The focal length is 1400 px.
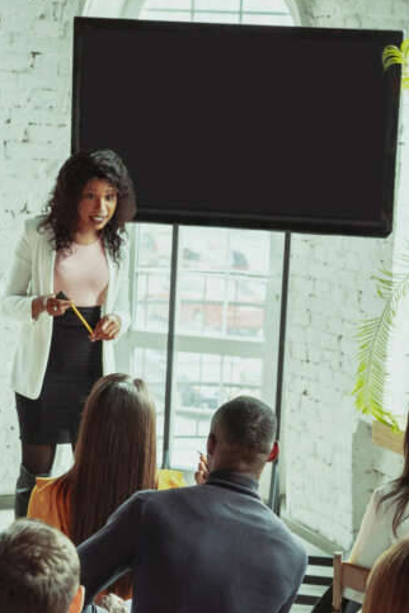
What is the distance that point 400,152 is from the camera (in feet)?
18.4

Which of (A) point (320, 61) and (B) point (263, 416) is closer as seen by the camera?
(B) point (263, 416)

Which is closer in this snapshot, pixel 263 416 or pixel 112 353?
pixel 263 416

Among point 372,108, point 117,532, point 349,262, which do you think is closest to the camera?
point 117,532

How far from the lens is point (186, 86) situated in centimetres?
492

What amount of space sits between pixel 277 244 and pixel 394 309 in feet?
3.49

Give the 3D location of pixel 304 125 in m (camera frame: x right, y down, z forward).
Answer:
(0.35, -0.63, 4.86)

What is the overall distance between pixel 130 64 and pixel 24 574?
2.92 meters

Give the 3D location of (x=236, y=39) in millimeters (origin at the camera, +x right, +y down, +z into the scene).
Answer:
(112, -915, 4852)

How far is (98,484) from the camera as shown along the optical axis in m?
3.51

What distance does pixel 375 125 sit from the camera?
4.82m

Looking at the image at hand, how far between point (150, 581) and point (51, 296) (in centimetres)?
210

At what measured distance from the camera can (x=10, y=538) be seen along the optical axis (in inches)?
94.4

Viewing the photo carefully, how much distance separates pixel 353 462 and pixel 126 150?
5.73ft

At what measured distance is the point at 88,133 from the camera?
5.03m

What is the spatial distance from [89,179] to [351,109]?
0.95 m

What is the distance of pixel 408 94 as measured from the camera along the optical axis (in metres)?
5.55

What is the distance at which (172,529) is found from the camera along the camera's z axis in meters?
3.07

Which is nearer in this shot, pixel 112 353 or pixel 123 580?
pixel 123 580

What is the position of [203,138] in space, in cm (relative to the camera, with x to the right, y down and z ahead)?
(0, -58, 492)

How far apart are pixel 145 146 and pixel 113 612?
2.00 metres

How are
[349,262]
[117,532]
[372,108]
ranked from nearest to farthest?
[117,532] → [372,108] → [349,262]

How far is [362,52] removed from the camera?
4.82m
